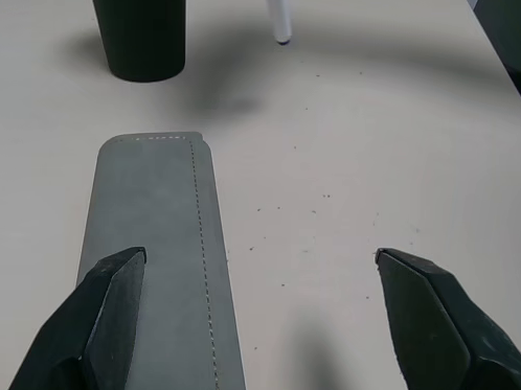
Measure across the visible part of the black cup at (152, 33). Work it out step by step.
Actual size: about 5.9 cm
Edge pixels: (100, 33), (184, 33)
Apparent size = 184 - 100 = 84 px
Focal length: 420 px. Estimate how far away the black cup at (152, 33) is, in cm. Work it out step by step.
Distance from the camera = focal length * actual size / apparent size = 420 * 5.9 / 84 = 29.5 cm
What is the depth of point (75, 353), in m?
0.077
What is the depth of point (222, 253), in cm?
16.6
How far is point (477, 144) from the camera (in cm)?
26.3
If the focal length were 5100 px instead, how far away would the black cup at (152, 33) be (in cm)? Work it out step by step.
Distance from the camera = focal length * actual size / apparent size = 5100 * 5.9 / 84 = 358.2 cm
